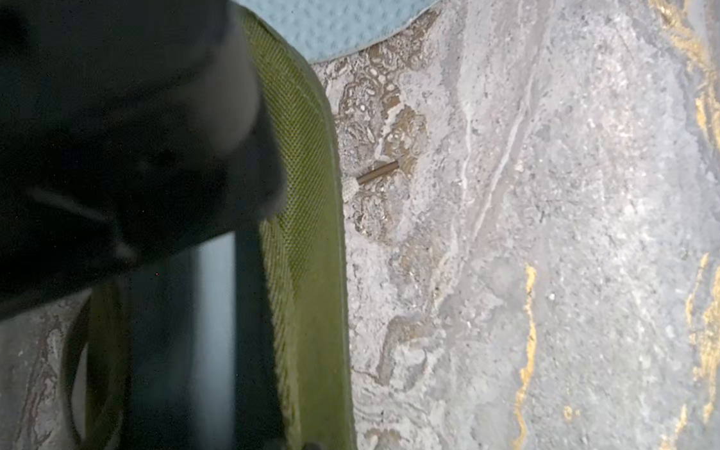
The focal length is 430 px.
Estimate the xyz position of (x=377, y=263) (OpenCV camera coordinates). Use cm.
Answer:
(0.6, 1.4, 17.2)

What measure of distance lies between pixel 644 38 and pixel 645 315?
0.091m

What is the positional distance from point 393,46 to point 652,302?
0.126 m

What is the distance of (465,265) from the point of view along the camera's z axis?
0.556 feet

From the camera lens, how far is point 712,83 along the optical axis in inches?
6.52

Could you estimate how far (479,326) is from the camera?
0.553ft

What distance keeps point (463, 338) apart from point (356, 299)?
4.2cm

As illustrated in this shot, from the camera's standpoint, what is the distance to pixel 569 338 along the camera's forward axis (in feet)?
0.545

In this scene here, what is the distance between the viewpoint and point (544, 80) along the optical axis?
170mm

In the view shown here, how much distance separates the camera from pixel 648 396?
16.3cm

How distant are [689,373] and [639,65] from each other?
0.329ft

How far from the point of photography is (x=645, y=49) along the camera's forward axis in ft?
0.550

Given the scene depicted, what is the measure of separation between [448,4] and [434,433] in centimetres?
15.4

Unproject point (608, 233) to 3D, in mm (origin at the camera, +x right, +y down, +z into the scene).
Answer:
(86, 3, 166)

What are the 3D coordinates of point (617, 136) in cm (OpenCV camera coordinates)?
(8.9, -2.9, 16.7)

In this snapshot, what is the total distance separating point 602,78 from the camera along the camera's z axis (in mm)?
169

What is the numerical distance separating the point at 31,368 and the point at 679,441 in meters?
0.261

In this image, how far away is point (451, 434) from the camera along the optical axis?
0.550 ft
